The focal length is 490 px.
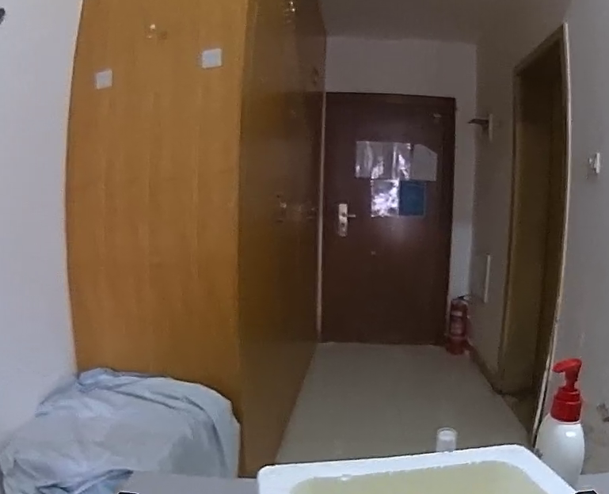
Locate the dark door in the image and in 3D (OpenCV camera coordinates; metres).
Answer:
(388, 214), at (0.659, -0.264, 3.853)

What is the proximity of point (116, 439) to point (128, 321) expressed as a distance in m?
0.446

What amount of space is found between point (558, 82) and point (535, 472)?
2.447 metres

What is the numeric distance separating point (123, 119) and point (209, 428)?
96.8 cm

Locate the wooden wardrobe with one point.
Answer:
(178, 135)

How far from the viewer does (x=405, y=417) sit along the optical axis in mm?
2437

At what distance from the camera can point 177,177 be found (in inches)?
55.72

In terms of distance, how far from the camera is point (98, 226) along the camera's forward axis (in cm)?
145.4

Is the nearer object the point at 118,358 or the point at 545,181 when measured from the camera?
the point at 118,358

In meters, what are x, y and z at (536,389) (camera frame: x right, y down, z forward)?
(1.264, 0.743, 2.355)

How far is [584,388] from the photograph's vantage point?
1628 mm

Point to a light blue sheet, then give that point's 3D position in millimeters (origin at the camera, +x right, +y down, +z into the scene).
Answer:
(115,436), at (-500, 461, 1121)

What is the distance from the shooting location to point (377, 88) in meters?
3.813

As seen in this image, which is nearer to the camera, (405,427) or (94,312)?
(94,312)

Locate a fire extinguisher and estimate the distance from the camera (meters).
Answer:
(457,325), 3.636 meters

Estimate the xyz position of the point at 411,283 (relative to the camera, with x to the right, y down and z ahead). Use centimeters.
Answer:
(85.8, 28.1, 386.0)

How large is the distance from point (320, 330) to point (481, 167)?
1832mm

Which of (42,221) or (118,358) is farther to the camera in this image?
(118,358)

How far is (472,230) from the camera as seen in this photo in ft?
12.343

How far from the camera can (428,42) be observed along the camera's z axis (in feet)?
12.286

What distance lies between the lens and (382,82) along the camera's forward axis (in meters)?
3.805
